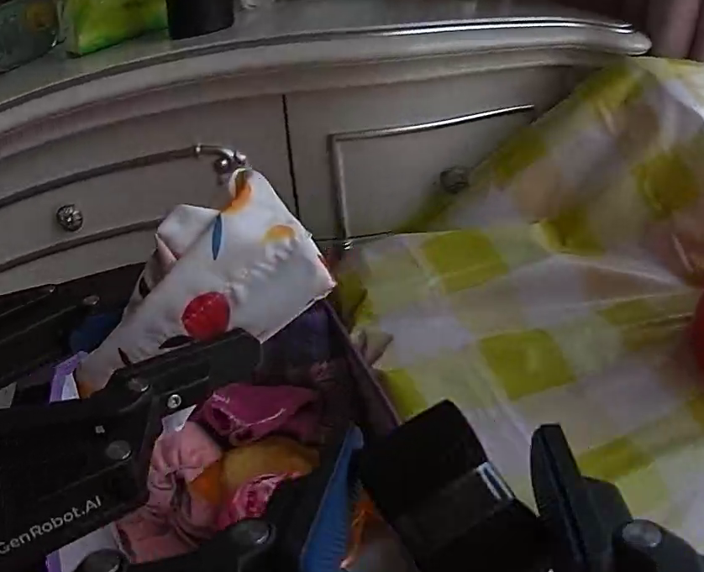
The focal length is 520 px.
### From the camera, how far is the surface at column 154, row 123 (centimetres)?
Its depth is about 41 centimetres.

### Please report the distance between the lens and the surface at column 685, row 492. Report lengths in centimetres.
I'd estimate 25 centimetres.

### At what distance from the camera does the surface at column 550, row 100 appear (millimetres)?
Depth: 470 millimetres.

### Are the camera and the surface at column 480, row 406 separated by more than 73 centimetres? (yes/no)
No

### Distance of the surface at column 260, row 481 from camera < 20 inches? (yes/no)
Yes

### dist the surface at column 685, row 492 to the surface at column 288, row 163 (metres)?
I get 0.41 metres.

